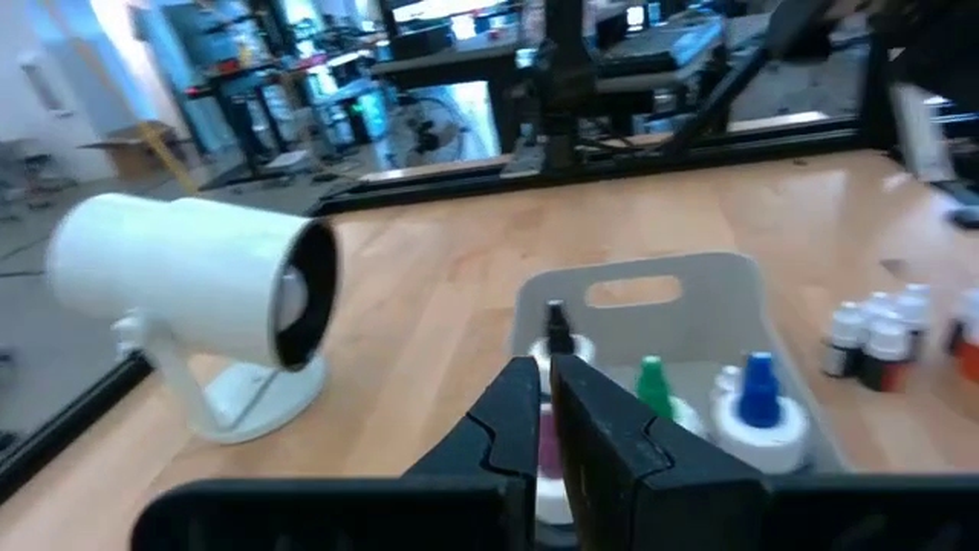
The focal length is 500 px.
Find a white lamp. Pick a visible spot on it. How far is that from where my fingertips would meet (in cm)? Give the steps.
Where the fingertips would meet: at (539, 367), depth: about 11.0 cm
White lamp: at (182, 299), depth: about 29.4 cm
Ahead = object depth - fingertip depth = 29.4 - 11.0 = 18.4 cm
Right of the fingertips: about -19.6 cm
Down from the fingertips: about -0.8 cm
Total distance = sqrt(ahead^2 + right^2 + down^2) = sqrt(18.4^2 + (-19.6)^2 + (-0.8)^2) = 26.9 cm
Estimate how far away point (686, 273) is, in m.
0.308
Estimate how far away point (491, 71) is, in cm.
108.2
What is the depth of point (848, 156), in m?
0.570
